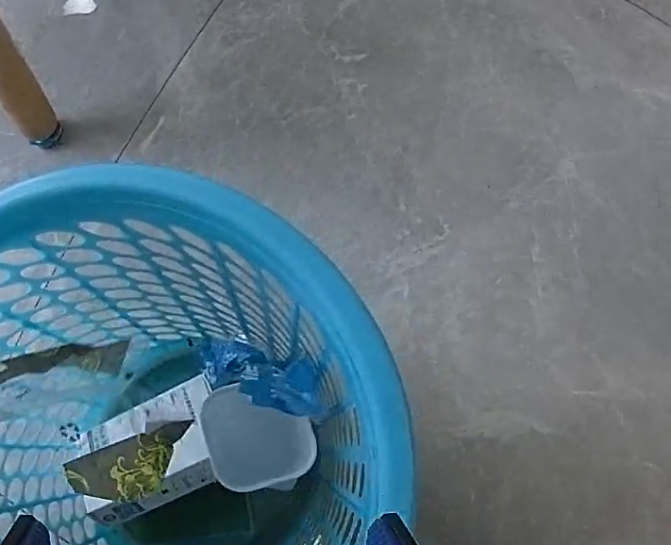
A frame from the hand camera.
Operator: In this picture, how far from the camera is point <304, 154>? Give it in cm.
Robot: 51.5cm.
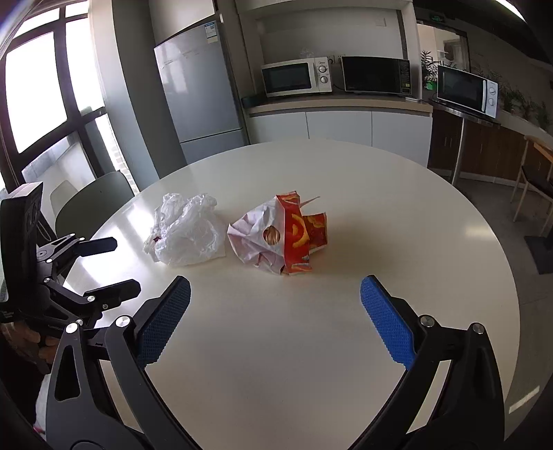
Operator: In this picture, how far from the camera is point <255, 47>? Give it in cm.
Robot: 122.2cm.
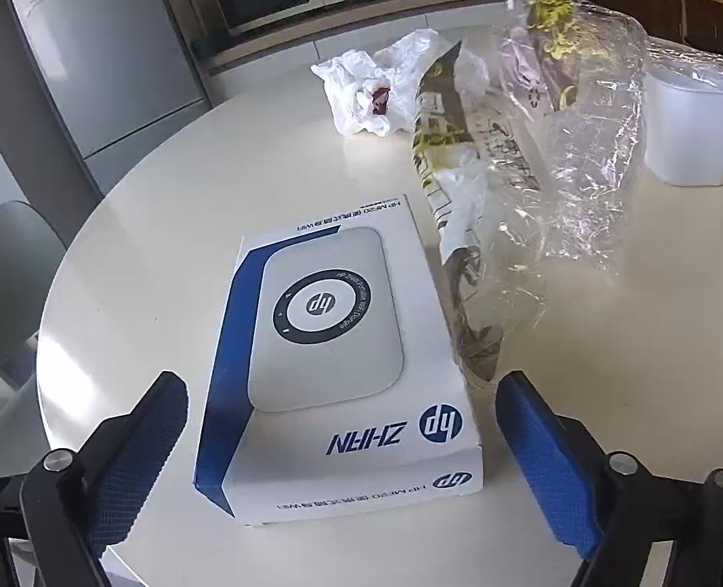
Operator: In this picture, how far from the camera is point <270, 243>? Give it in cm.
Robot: 17.9cm.
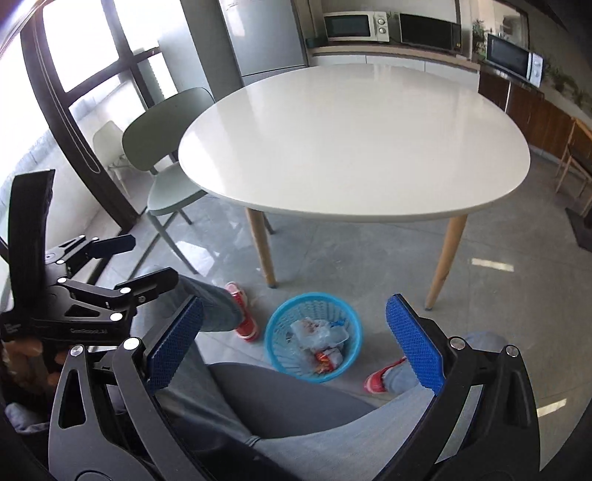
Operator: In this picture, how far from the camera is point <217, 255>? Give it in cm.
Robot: 116.6cm.
